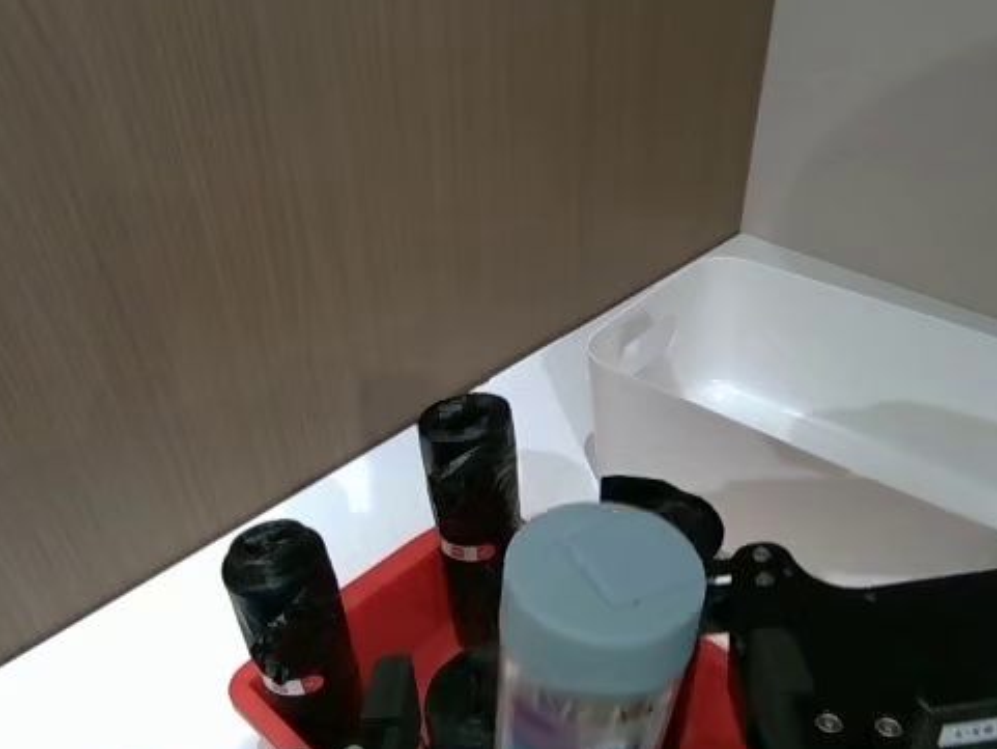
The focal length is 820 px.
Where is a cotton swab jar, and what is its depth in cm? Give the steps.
Position in the image: (589, 685)
Endpoints: (500, 661), (682, 676)
Span in the image = √((682 − 500)² + (676 − 661)²) = 183 px
True span ≈ 4.0 cm
Distance = focal length × true span ÷ span in the image = 820 × 4.0 ÷ 183 = 17.9 cm
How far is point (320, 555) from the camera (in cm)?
34.0
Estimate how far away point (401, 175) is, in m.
0.56
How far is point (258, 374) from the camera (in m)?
0.54
